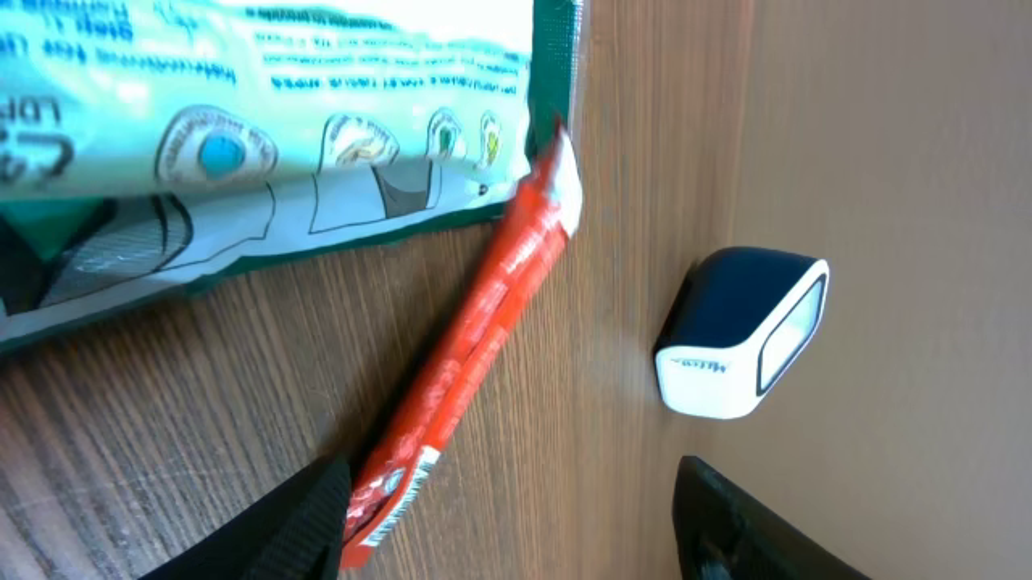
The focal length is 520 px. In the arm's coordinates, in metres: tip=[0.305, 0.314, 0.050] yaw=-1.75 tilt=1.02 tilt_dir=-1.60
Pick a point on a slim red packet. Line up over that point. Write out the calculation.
Slim red packet: pixel (542, 211)
Going straight down, the gripper lands at: (301, 394)
Offset right in the picture ≈ 0.085 m
Offset up in the picture ≈ 0.035 m
Picture right, in the arm's axes = (cos(yaw), sin(yaw)) = (cos(-1.75), sin(-1.75)) = (-0.178, -0.984)
Picture up, in the arm's axes = (-sin(yaw), cos(yaw)) = (0.984, -0.178)
Move = offset right × picture right + offset up × picture up = 0.085 × (-0.178, -0.984) + 0.035 × (0.984, -0.178) = (0.019, -0.090) m
Target = tip + move = (0.305, 0.314) + (0.019, -0.090) = (0.324, 0.224) m
Length of the move = √(0.019² + (-0.090)²) = 0.092 m
Lined up to begin with (within 0.02 m)? 0.092 ≥ 0.02, so no
